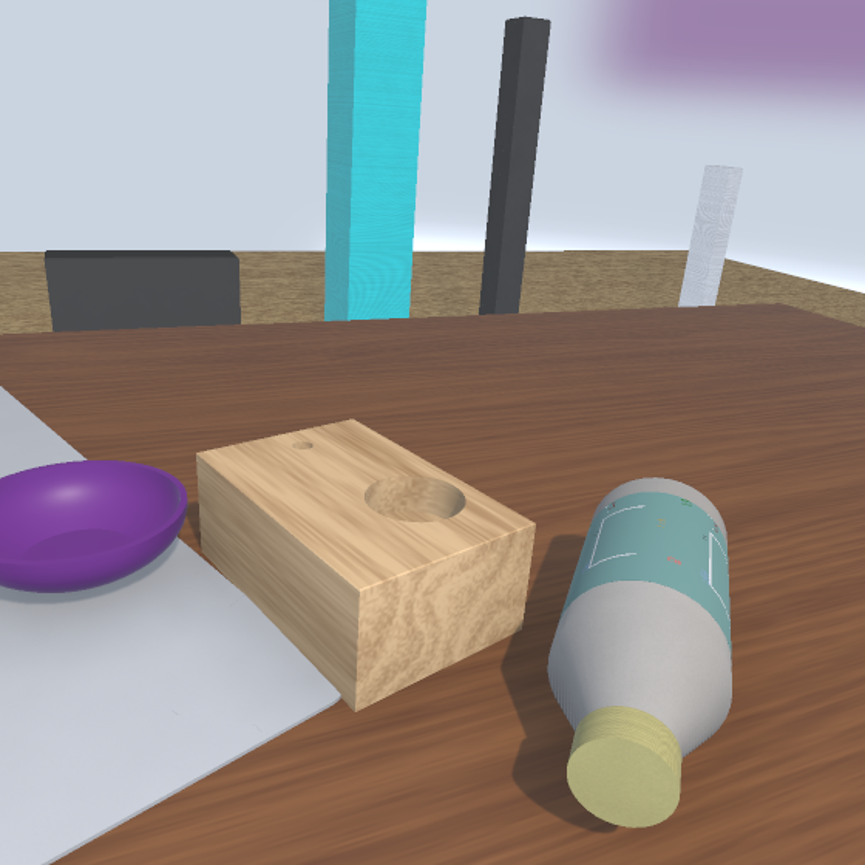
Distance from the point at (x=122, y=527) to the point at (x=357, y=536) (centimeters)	14.0
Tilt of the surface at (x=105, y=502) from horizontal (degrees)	42
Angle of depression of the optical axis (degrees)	22
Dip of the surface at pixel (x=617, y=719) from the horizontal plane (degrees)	17
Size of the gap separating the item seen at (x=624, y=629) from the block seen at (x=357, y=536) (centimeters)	1.7
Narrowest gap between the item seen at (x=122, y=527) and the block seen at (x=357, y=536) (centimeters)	0.5
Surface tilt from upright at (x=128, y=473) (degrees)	11
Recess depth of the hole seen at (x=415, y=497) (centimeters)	1.7
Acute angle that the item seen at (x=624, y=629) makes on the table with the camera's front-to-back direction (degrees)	17
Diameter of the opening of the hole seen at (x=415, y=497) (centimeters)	4.1
